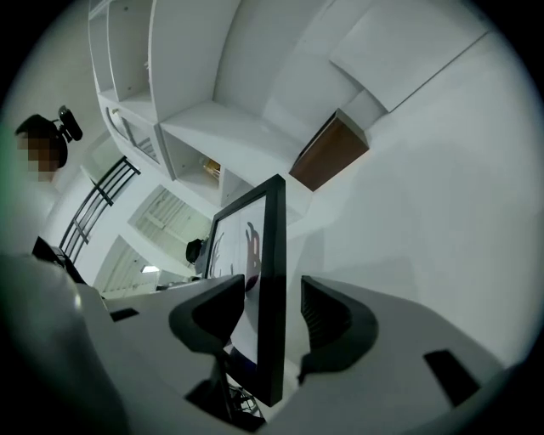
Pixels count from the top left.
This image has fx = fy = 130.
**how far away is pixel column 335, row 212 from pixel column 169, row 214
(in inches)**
roughly 134.2 inches

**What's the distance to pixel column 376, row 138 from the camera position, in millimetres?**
roughly 209 millimetres

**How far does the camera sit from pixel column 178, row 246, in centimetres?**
roughly 304.4 centimetres

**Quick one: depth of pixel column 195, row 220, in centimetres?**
roughly 351.9 centimetres

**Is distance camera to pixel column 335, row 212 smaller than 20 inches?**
yep

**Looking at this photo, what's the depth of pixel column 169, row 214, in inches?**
roughly 99.6 inches

